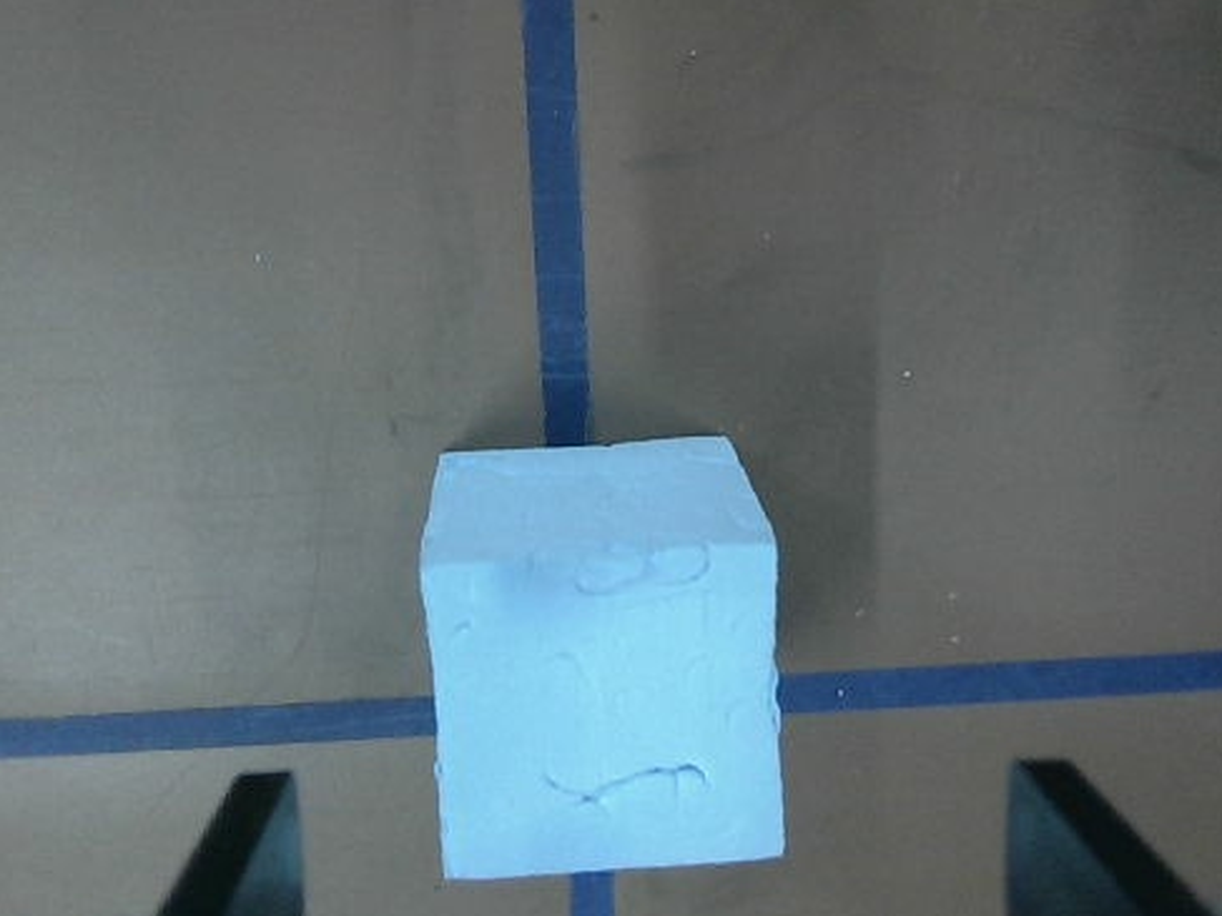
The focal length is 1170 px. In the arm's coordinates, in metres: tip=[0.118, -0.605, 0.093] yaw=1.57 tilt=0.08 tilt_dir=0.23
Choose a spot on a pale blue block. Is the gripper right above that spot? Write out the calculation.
Pale blue block: pixel (595, 578)
Going straight down, the gripper lands at: (627, 681)
Offset right in the picture ≈ -0.005 m
Offset up in the picture ≈ 0.018 m
Picture right, in the arm's axes = (cos(yaw), sin(yaw)) = (cos(1.57), sin(1.57)) = (0.001, 1.000)
Picture up, in the arm's axes = (-sin(yaw), cos(yaw)) = (-1.000, 0.001)
Move = offset right × picture right + offset up × picture up = -0.005 × (0.001, 1.000) + 0.018 × (-1.000, 0.001) = (-0.018, -0.005) m
Goal = tip + move = (0.118, -0.605) + (-0.018, -0.005) = (0.100, -0.610) m
Distance to move = √((-0.018)² + (-0.005)²) = 0.019 m
Lined up (within 0.02 m)? 0.019 < 0.02, so yes
